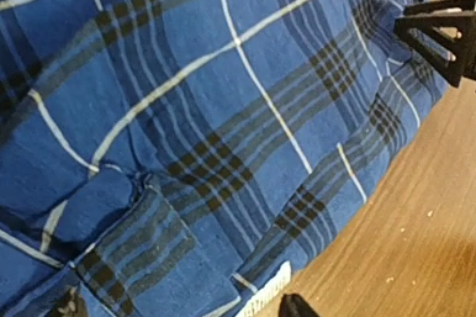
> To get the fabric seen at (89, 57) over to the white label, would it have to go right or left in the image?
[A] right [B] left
[A]
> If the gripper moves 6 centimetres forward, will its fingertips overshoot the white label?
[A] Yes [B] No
[B]
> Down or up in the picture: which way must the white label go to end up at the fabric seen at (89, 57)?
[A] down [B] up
[B]
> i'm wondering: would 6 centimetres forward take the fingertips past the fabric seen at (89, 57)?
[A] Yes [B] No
[B]
